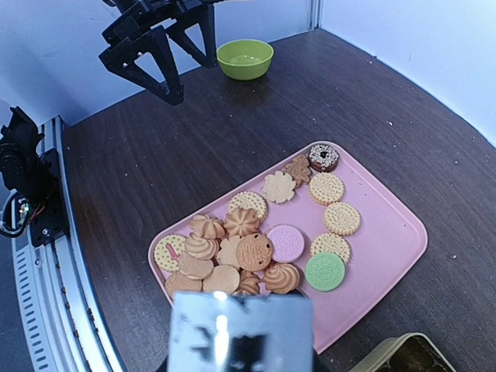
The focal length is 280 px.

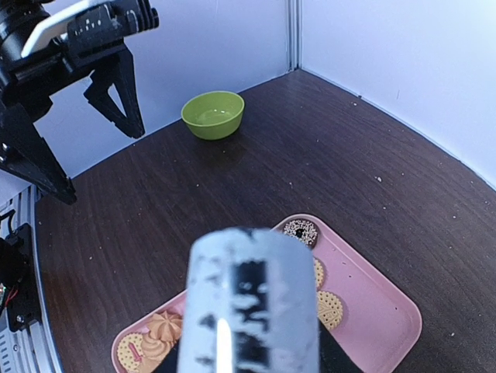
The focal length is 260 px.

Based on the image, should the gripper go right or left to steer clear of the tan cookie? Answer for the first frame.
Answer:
left
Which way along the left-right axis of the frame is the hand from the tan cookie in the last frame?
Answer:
left
